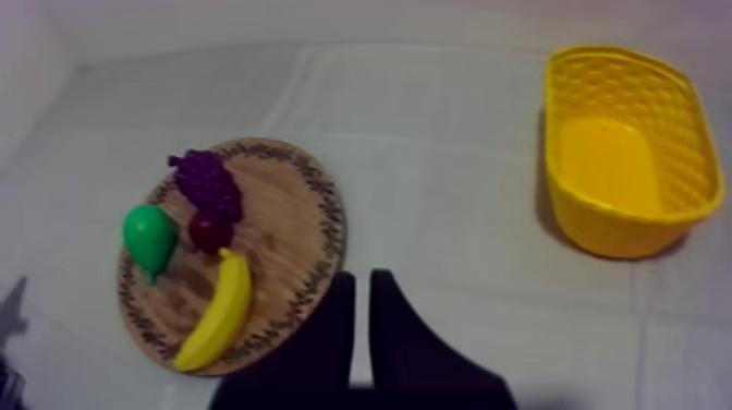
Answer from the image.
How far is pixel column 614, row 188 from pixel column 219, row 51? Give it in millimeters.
The distance is about 667 millimeters.
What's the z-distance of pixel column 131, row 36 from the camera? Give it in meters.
Estimated at 0.722 meters.
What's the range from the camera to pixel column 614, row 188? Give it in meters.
Close to 0.417 meters.
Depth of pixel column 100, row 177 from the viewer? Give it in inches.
22.9 inches from the camera.
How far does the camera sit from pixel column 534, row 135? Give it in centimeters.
47.6 centimeters from the camera.
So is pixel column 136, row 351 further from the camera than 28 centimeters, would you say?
Yep.
